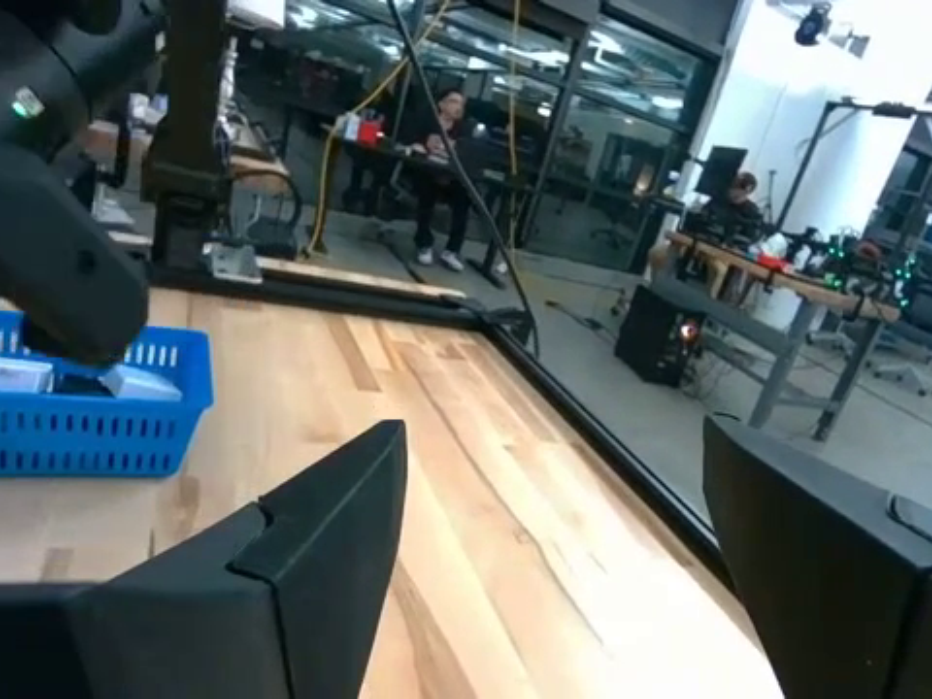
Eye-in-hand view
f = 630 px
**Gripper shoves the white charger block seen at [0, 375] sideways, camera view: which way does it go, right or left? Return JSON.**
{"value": "left"}

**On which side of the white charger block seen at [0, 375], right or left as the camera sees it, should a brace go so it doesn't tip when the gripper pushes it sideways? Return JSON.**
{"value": "left"}

